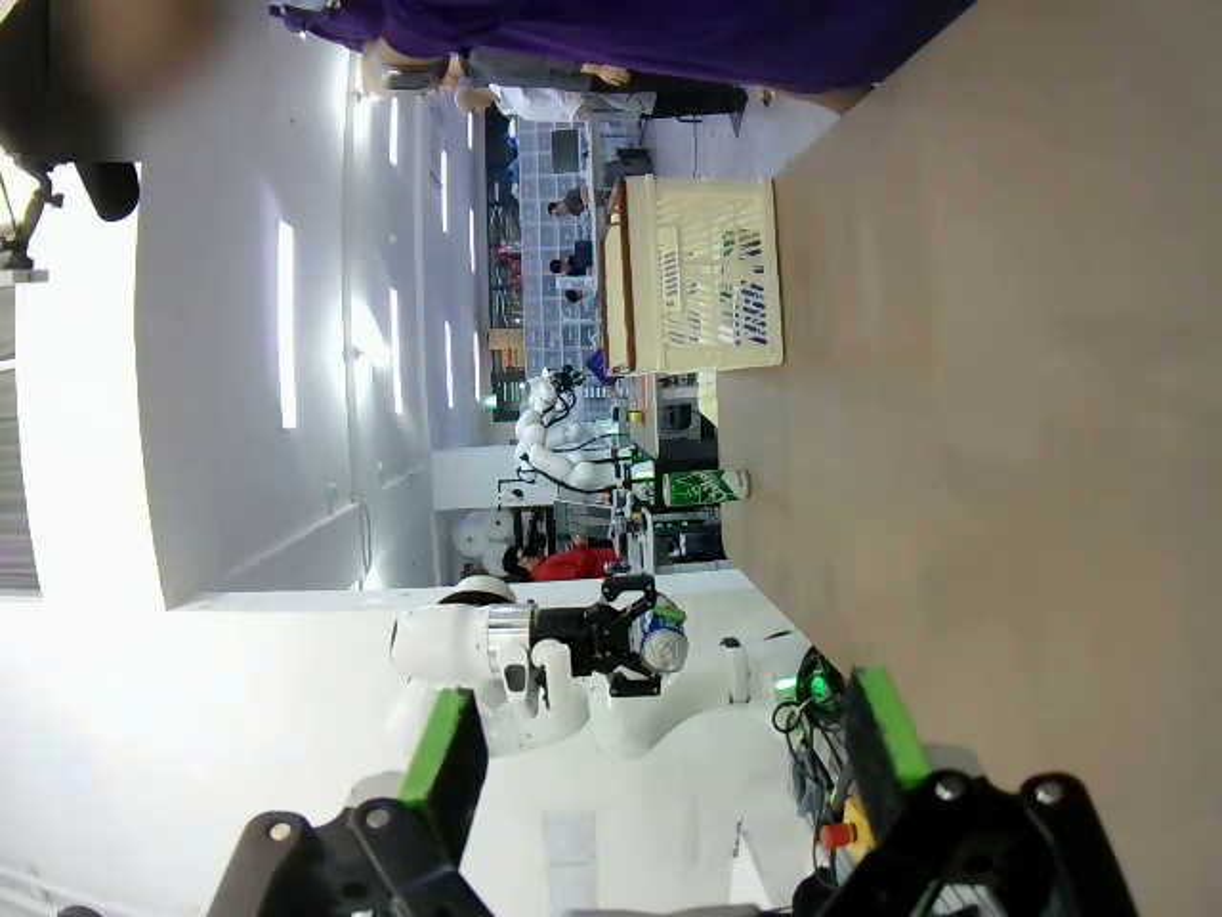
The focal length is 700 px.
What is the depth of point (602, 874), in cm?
151.0
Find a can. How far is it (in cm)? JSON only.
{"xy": [659, 640], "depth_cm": 74.4}
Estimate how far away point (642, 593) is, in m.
0.770
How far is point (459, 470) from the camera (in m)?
5.199
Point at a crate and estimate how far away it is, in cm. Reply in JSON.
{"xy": [690, 243], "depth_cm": 80.7}
